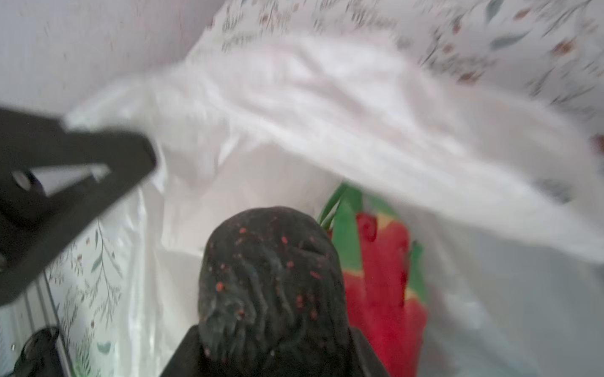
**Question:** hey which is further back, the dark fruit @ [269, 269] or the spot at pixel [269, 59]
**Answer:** the spot at pixel [269, 59]

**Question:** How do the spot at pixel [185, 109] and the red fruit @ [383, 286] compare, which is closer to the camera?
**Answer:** the spot at pixel [185, 109]

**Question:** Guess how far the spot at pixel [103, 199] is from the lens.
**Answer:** 10 cm

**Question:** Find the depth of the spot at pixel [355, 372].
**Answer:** 7 cm

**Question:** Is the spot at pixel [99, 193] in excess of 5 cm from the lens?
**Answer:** yes

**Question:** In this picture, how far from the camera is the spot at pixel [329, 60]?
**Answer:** 12 cm

